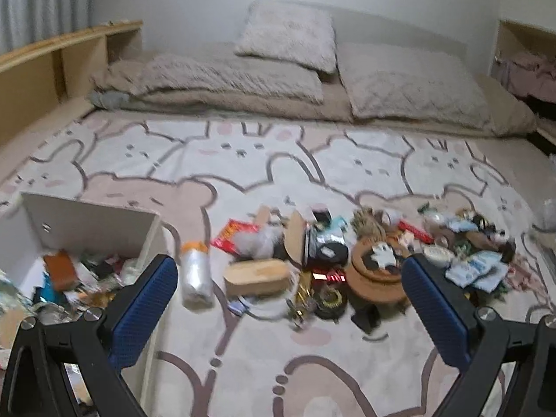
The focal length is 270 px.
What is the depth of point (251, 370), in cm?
24.5
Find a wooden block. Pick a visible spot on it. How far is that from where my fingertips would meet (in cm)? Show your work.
Where the fingertips would meet: pixel (286, 249), depth ~ 13.1 cm
Wooden block: pixel (266, 276), depth ~ 32.9 cm
Ahead = object depth - fingertip depth = 32.9 - 13.1 = 19.8 cm
Right of the fingertips ~ -2.6 cm
Down from the fingertips ~ 8.9 cm
Distance = sqrt(ahead**2 + right**2 + down**2) = sqrt(19.8**2 + (-2.6)**2 + 8.9**2) = 21.9 cm
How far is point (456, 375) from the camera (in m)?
0.22
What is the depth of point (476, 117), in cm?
90.0
